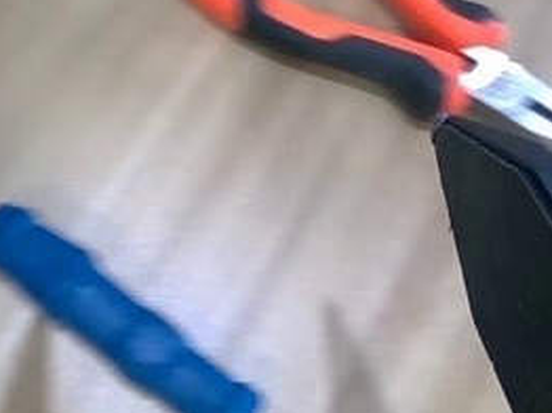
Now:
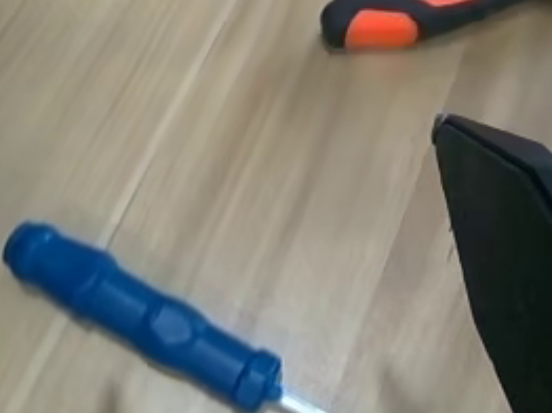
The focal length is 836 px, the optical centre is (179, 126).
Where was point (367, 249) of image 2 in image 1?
[369, 281]
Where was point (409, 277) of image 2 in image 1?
[410, 318]
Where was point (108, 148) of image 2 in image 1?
[103, 123]
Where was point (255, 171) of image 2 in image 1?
[261, 176]
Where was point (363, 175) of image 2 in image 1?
[376, 199]
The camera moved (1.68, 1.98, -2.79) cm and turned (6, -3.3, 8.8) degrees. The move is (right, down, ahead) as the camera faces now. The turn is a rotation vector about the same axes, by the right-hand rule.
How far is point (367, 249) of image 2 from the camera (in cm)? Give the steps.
Match in image 1: (369, 281)
Lens distortion: small
Corrected for the turn = (369, 281) rotated by (-6, 3.3, -8.8) degrees = (455, 340)
Parallax in y = 340 - 249 = 91 px
Pixels from centre = 340 - 126 = 214 px
Depth = (focal length · move down - pixels from centre · move ahead) / parallax = (836 · 1.98 - 214 · (-2.79)) / 91 = (1655.28 - (-597.06)) / 91 = 2252.34 / 91 = 24.8 cm
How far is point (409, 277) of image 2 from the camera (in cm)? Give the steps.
Match in image 1: (410, 318)
Lens distortion: small
Corrected for the turn = (410, 318) rotated by (-6, 3.3, -8.8) degrees = (505, 373)
Parallax in x = 505 - 409 = 96 px
Pixels from centre = 505 - 179 = 326 px
Depth = (focal length · move right - pixels from centre · move ahead) / parallax = (836 · 1.68 - 326 · (-2.79)) / 96 = (1404.48 - (-909.54)) / 96 = 2314.02 / 96 = 24.1 cm
